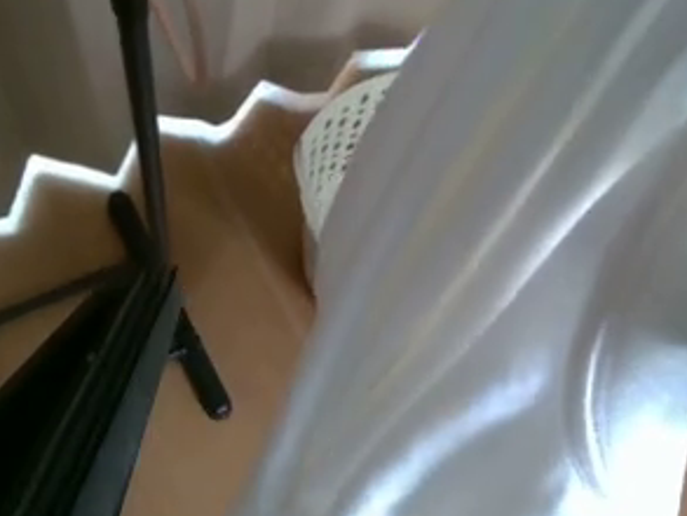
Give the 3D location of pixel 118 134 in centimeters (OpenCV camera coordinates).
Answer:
(-34.3, -18.5, 121.8)

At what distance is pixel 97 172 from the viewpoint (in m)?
1.322

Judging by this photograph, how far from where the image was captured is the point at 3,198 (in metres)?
1.235

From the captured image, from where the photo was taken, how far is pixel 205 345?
1264mm

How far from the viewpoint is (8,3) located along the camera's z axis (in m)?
0.899

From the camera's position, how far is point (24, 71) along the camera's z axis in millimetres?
1029

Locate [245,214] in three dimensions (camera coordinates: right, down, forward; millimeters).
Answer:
(-171, -73, 1371)

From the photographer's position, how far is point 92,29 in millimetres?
956

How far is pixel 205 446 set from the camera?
1204 millimetres

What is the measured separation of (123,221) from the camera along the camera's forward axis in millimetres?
1296

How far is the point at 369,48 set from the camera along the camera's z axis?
139.1cm

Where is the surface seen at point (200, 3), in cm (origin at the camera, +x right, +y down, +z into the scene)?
(-18.7, -33.2, 105.3)
